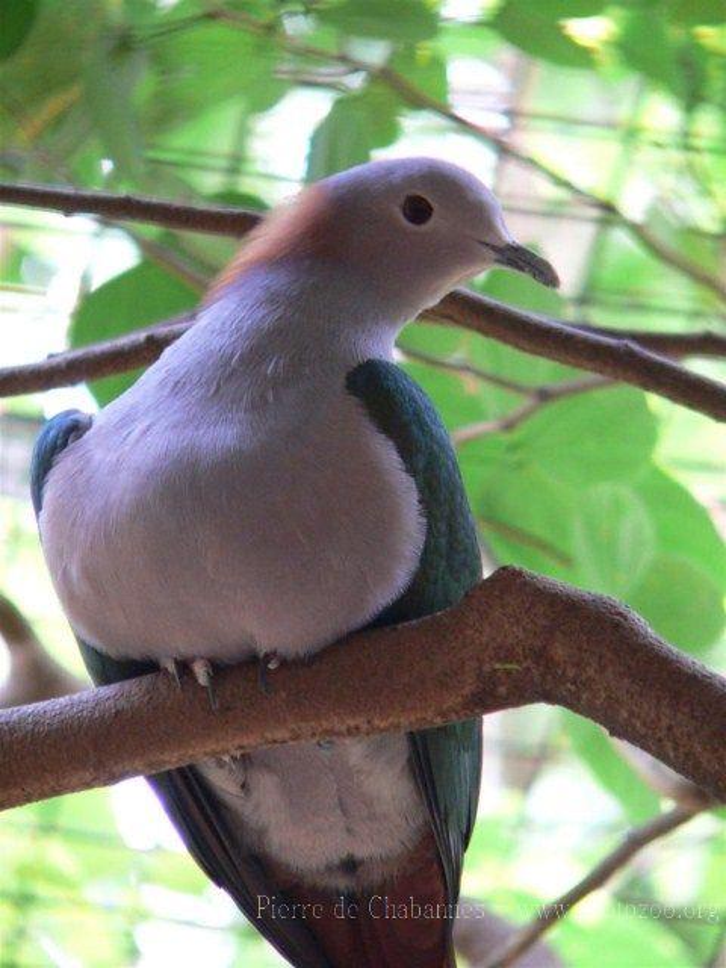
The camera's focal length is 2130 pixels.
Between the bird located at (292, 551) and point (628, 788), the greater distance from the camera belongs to point (628, 788).
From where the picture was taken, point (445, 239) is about 31.9 inches away.
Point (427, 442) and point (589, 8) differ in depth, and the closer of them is point (427, 442).
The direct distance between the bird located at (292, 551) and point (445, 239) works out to 6.1 inches.
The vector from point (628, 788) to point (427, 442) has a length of 10.7 inches.
